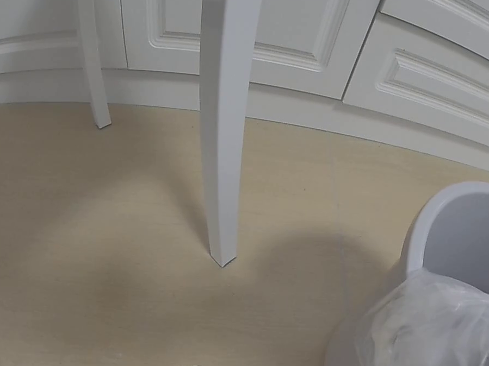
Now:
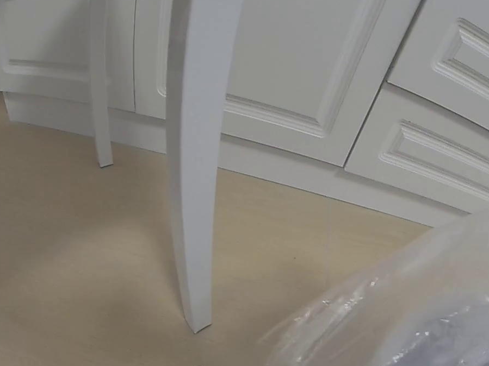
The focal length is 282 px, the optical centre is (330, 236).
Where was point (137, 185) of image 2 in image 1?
[140, 140]
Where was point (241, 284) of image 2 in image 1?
[258, 218]
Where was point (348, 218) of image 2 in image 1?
[350, 150]
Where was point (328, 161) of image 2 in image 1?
[326, 94]
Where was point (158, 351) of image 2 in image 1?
[190, 288]
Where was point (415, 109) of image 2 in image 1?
[408, 38]
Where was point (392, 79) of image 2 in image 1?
[385, 9]
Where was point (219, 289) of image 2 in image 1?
[238, 225]
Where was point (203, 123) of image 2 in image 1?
[239, 46]
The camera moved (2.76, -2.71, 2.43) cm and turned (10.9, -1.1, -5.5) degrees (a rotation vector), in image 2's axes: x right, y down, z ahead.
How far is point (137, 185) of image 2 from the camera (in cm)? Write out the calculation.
Same point in image 1: (140, 140)
Lens distortion: too large to triangulate
Depth by eye ~ 43.4 cm
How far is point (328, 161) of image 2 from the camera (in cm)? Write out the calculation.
Same point in image 1: (326, 94)
Lens distortion: too large to triangulate
Depth by eye ~ 51.1 cm
